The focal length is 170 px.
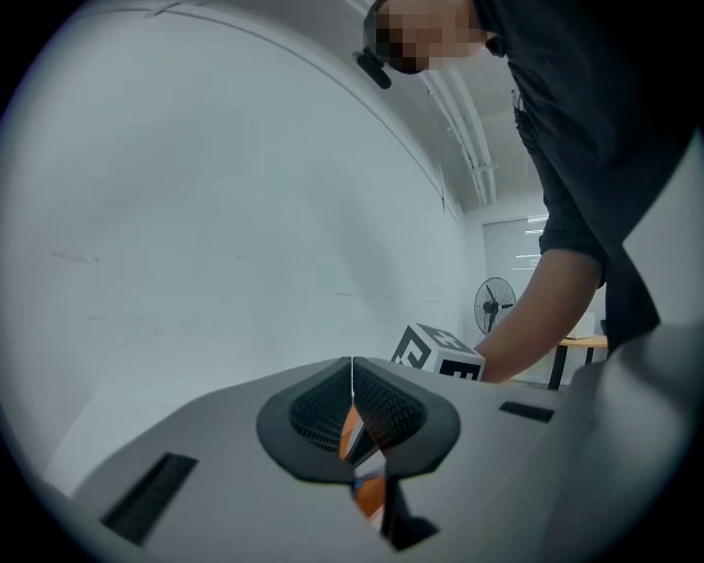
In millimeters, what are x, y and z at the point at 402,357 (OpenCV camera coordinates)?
(51, 80, 160)

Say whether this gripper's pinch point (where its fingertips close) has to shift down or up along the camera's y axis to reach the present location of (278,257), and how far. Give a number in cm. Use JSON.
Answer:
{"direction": "up", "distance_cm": 11.3}

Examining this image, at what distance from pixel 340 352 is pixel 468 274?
2.468m

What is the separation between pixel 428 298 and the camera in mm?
1062

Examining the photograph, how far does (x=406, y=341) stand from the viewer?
0.542ft

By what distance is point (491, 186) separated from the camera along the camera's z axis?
168.3 cm

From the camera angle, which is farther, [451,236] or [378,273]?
[451,236]

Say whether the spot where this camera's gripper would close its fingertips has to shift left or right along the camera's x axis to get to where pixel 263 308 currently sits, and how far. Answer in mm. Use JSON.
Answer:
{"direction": "left", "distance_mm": 229}

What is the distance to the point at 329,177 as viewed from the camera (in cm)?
51.5

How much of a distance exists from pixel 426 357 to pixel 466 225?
294.5 cm

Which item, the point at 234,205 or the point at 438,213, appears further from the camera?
the point at 438,213

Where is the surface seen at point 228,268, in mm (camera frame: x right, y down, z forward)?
(-281, -27, 323)

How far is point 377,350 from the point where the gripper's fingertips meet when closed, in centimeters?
62.9

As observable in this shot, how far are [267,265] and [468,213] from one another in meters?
2.996

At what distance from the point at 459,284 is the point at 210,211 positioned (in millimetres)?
2158

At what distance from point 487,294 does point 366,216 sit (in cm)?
185.8

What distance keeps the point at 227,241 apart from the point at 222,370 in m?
0.299

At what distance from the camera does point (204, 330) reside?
28.2cm

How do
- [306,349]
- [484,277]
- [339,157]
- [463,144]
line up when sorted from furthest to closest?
1. [484,277]
2. [463,144]
3. [339,157]
4. [306,349]

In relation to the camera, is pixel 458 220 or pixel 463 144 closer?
pixel 463 144

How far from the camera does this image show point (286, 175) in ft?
1.350

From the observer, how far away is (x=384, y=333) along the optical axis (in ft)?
2.335

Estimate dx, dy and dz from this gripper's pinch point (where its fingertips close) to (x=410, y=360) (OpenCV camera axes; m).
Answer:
(0.047, 0.022, 0.035)

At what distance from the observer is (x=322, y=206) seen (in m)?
0.498

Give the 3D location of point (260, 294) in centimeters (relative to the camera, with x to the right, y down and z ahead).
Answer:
(-22.6, 3.2, 37.3)

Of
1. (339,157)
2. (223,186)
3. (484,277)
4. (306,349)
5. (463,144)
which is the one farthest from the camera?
(484,277)

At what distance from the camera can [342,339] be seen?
0.549m
